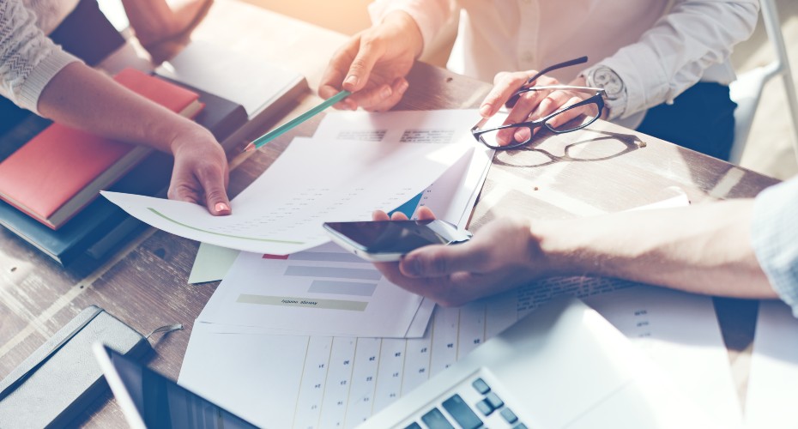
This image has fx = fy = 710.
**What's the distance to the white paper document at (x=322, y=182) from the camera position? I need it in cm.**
63.3 centimetres, roughly.

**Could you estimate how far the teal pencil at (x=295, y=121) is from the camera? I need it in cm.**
About 64.1 centimetres from the camera.

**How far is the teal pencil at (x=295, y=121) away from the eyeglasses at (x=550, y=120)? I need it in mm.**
It's about 227 millimetres.

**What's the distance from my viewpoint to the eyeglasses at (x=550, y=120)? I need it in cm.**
Depth: 62.6 centimetres.

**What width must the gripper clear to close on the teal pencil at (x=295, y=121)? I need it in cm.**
Close to 0.7 centimetres.

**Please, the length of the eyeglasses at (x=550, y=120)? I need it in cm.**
Roughly 11.8 centimetres at its longest.

